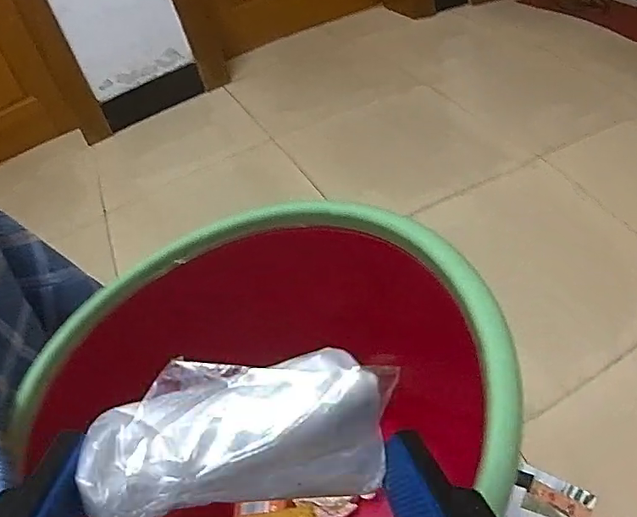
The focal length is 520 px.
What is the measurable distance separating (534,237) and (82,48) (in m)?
1.399

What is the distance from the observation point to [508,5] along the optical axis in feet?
6.222

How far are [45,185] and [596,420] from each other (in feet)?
5.332

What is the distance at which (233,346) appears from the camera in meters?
0.333

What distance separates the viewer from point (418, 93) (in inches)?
56.66

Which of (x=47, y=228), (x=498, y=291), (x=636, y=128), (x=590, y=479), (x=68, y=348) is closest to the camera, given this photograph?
(x=68, y=348)

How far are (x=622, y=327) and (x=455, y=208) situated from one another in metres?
0.425

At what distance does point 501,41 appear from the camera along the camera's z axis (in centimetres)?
164.2

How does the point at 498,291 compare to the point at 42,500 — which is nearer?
the point at 42,500

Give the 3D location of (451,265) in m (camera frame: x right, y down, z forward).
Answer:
(0.056, 0.002, 0.213)

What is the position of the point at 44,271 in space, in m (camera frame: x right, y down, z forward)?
(-0.262, 0.009, 0.453)

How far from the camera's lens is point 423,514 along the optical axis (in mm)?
87

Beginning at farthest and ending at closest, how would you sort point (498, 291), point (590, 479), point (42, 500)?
1. point (498, 291)
2. point (590, 479)
3. point (42, 500)

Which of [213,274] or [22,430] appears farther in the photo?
[213,274]

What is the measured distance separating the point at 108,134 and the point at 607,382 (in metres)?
1.616

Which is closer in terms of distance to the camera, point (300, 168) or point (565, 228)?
point (565, 228)

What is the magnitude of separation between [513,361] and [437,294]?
0.057m

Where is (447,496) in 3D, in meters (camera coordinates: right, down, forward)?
(0.025, 0.043, 0.087)

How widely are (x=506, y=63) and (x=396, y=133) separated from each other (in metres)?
0.549

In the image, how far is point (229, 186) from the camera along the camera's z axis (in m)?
1.278

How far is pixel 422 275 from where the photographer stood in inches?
9.41

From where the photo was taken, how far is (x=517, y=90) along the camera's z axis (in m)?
1.383

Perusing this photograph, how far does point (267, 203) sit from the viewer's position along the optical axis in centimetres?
119.7
